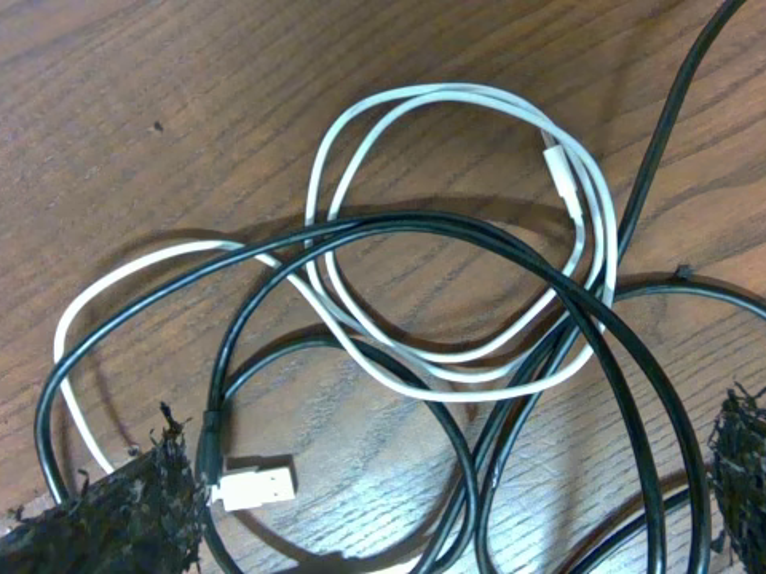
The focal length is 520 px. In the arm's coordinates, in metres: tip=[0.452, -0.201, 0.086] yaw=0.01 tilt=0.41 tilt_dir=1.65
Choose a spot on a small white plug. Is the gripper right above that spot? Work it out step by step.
Small white plug: at (248, 487)
Going straight down, the gripper lands at: (446, 376)
Offset right in the image ≈ -0.073 m
Offset up in the image ≈ -0.043 m
Image right, in the arm's axes = (cos(yaw), sin(yaw)) = (cos(0.01), sin(0.01)) = (1.000, 0.010)
Image up, in the arm's axes = (-sin(yaw), cos(yaw)) = (-0.010, 1.000)
Move = offset right × image right + offset up × image up = -0.073 × (1.000, 0.010) + (-0.043) × (-0.010, 1.000) = (-0.073, -0.044) m
New position = tip + move = (0.452, -0.201) + (-0.073, -0.044) = (0.379, -0.245) m
Distance to move = √((-0.073)² + (-0.044)²) = 0.085 m
Lined up (within 0.02 m)? 0.085 ≥ 0.02, so no
